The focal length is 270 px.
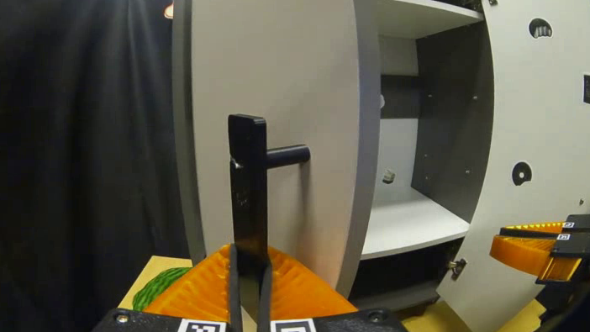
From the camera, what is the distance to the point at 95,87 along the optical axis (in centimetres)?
61.1

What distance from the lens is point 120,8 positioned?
2.042ft

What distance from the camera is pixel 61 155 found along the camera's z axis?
52.5 cm

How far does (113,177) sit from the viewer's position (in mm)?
686

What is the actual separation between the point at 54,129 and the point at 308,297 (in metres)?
0.766

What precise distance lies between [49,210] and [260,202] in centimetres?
74.2

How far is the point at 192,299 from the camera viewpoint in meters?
0.081

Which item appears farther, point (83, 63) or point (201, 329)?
point (83, 63)

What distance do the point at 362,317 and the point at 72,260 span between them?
85.1 cm

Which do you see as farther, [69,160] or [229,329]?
[69,160]

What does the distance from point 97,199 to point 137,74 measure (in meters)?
0.474

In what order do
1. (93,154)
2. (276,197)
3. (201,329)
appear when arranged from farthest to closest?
1. (93,154)
2. (276,197)
3. (201,329)

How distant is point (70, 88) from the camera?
52.8 centimetres

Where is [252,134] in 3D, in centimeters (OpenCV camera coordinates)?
(-1.5, -1.3, 9.6)

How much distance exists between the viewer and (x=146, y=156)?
76.5 centimetres

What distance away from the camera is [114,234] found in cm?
68.6

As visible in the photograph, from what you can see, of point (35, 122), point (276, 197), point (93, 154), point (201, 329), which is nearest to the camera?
point (201, 329)

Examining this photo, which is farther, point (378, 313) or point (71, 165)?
point (71, 165)

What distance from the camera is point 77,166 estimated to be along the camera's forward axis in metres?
0.578

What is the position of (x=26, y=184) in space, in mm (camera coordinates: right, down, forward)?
(-644, 87, 412)

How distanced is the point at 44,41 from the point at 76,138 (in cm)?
33.6

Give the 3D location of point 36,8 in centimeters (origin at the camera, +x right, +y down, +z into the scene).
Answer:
(-65.8, -44.5, 32.5)

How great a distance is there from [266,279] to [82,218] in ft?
2.565
